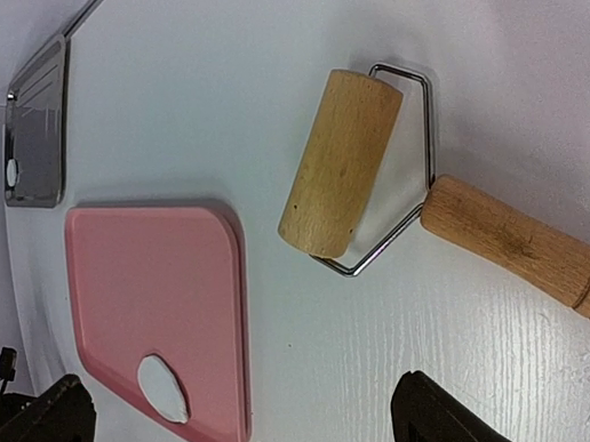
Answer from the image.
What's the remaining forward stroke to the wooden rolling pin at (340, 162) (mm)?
113 mm.
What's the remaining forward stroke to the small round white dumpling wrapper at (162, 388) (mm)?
170 mm.
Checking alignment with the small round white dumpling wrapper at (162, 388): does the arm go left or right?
Left.
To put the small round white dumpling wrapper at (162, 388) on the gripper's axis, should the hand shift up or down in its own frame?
Down.
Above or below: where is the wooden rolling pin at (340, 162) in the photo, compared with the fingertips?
Above.
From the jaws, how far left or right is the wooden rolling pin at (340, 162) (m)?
0.043 m right.
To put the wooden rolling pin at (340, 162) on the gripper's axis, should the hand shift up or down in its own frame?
Up.
